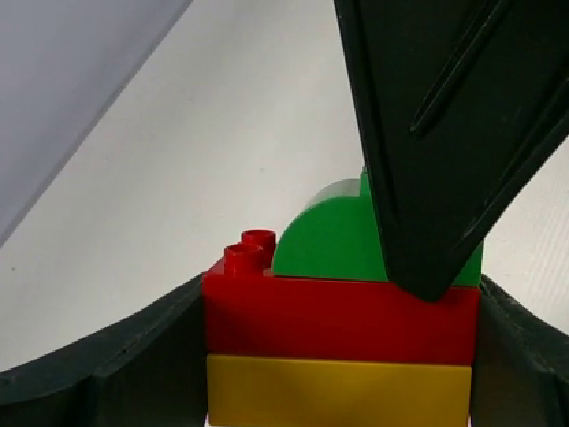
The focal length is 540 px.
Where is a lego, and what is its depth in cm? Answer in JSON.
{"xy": [266, 394], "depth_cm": 12.8}
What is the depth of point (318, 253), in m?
0.123
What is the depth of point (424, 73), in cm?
10.0
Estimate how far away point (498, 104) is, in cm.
10.1
